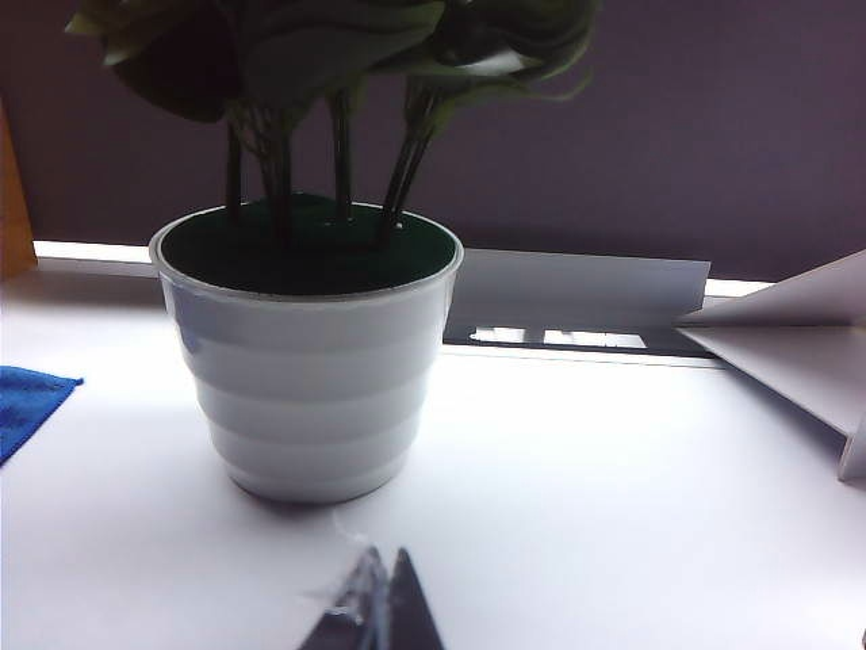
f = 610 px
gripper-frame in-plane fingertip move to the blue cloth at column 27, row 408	Left: 26.4 centimeters, down: 16.1 centimeters
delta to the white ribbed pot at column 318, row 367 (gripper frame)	Left: 5.1 centimeters, down: 7.7 centimeters, forward: 17.7 centimeters
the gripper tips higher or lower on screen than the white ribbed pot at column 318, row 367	Lower
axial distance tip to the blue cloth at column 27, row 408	25.8 centimeters
